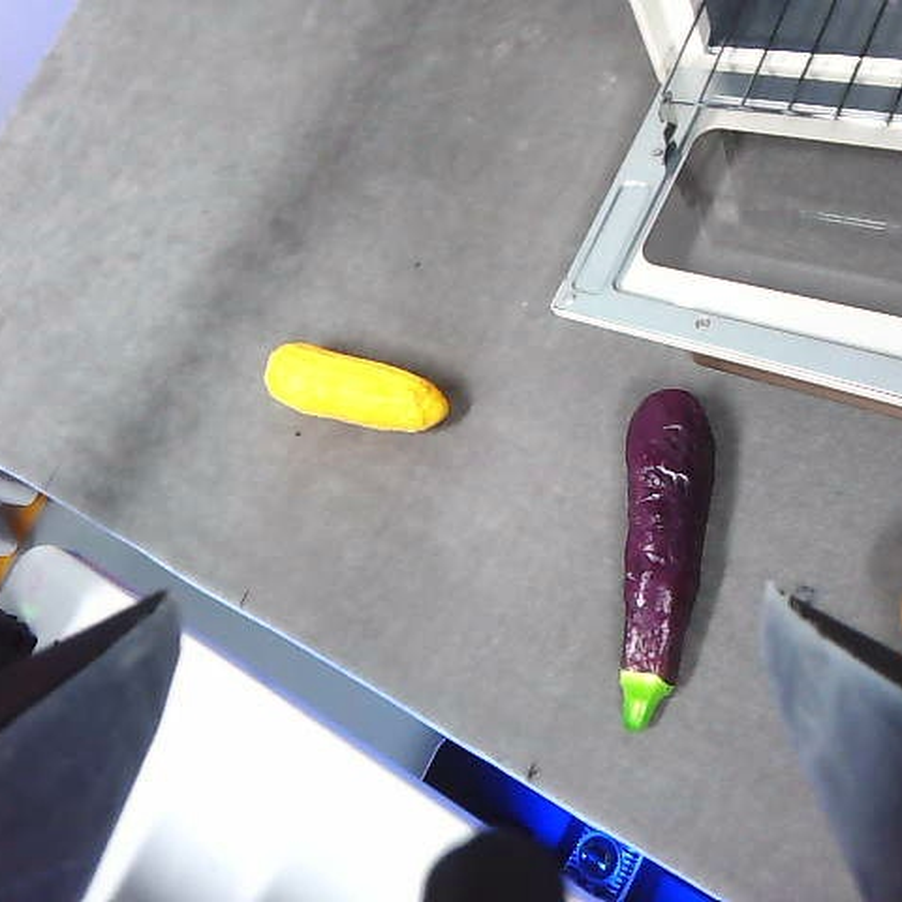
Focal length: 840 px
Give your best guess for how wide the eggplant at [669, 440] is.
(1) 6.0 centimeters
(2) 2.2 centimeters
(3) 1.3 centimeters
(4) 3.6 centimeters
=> (4) 3.6 centimeters
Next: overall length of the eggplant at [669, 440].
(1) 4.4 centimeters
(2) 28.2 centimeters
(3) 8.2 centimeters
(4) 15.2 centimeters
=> (4) 15.2 centimeters
